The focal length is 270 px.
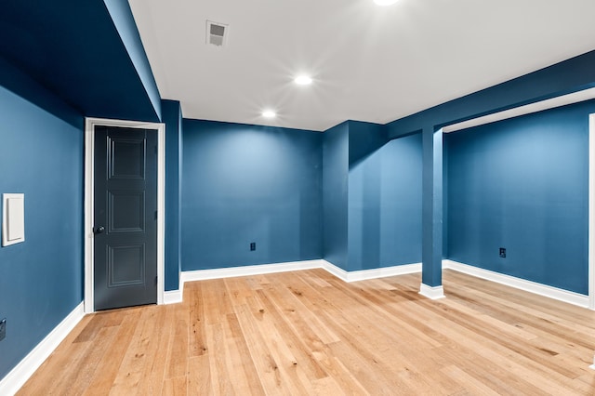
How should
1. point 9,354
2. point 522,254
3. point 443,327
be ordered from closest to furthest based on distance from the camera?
point 9,354, point 443,327, point 522,254

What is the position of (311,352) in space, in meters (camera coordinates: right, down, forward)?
(0.12, 1.28, 2.26)

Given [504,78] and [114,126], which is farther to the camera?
[114,126]

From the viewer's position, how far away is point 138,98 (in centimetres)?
239

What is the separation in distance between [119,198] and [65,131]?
0.85 meters

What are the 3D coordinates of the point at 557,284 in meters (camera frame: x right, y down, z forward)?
(3.27, 1.09, 3.45)

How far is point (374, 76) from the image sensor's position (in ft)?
8.58

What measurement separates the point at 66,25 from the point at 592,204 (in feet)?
16.2

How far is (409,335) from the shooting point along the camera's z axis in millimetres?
2549

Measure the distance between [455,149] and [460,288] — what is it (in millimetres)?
2412

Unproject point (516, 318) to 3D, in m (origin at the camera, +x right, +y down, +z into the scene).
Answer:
(2.32, 1.27, 2.90)

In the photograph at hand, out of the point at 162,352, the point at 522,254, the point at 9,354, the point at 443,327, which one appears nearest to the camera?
the point at 9,354

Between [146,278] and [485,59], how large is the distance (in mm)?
4041

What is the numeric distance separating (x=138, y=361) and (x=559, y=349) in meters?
3.45

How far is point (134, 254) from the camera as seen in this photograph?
3.18m

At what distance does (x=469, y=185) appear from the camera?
459cm

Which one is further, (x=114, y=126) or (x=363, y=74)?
(x=114, y=126)

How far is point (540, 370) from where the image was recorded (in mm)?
2029

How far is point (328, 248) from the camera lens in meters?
4.72

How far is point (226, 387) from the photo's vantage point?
1.85m

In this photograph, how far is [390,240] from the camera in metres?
4.45

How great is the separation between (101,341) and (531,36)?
164 inches

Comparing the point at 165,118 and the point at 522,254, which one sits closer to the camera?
the point at 165,118
